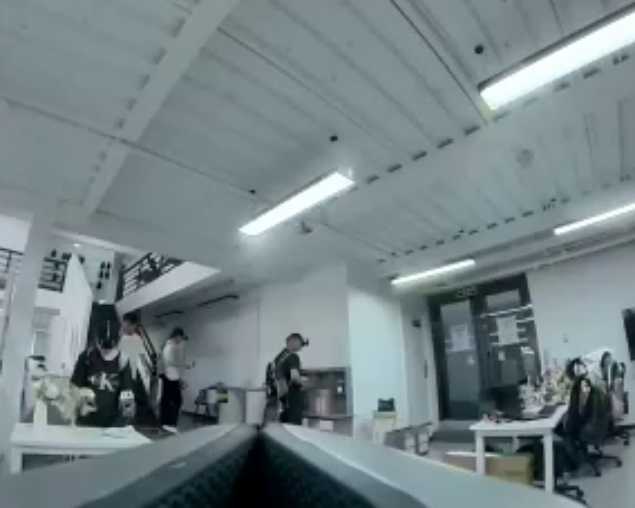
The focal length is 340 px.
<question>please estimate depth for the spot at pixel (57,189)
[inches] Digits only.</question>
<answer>119.1</answer>
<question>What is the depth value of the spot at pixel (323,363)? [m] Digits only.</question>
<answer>4.964</answer>
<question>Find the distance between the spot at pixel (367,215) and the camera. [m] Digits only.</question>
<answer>4.255</answer>
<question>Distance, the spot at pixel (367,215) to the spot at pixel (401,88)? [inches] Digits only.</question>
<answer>78.6</answer>
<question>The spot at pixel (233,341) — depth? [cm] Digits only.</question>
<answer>598.1</answer>
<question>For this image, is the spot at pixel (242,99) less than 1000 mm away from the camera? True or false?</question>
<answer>False.</answer>
